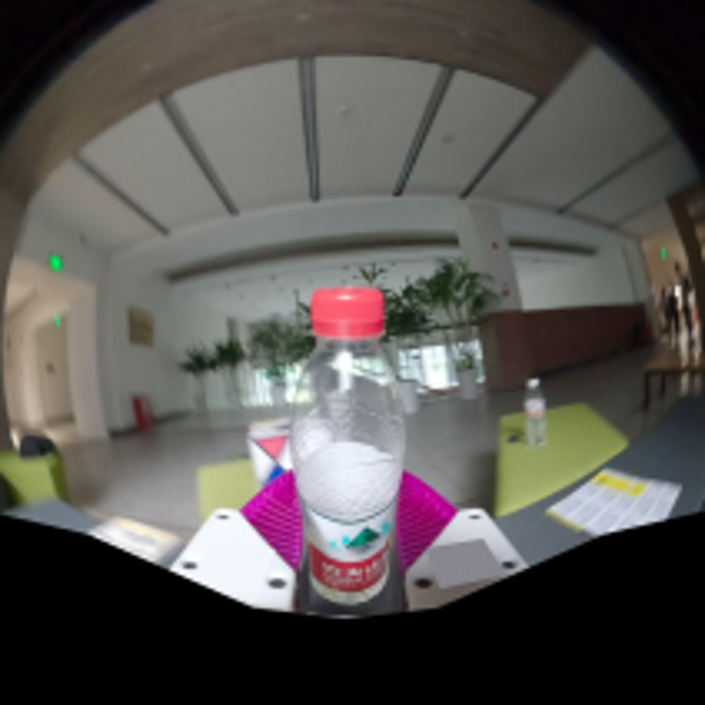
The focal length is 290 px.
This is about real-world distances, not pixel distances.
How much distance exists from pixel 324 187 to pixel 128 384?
4.436 metres

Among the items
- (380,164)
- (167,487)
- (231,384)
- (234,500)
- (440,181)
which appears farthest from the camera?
(231,384)

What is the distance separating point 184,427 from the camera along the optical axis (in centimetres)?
413.6

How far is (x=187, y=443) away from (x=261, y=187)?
3.351 m

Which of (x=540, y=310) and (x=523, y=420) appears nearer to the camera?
(x=523, y=420)

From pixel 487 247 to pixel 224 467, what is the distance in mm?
4383

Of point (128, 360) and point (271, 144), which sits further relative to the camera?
point (128, 360)

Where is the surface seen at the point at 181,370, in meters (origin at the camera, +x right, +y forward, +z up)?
(-3.884, 5.789, -0.408)

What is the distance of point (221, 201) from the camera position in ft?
10.562

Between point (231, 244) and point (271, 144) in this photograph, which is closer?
point (271, 144)

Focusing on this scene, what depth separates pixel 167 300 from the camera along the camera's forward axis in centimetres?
536.4

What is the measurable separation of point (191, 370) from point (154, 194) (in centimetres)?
411.9

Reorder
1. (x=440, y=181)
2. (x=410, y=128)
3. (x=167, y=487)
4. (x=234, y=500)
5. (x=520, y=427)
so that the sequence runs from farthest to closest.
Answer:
(x=440, y=181) > (x=410, y=128) > (x=167, y=487) > (x=520, y=427) > (x=234, y=500)

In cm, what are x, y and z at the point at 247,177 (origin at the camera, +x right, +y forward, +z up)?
(-125.7, 289.5, 212.4)

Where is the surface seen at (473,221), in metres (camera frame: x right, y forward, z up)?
(1.893, 3.908, 2.040)

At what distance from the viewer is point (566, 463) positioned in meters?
0.606

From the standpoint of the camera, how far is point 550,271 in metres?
7.091

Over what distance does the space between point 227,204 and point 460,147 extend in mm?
3116

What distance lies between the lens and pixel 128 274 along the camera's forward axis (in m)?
3.939

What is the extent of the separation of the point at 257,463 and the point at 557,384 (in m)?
4.158

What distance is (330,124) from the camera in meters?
2.235

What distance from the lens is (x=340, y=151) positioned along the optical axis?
8.880 feet

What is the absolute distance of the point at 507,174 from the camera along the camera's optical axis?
310.4 cm
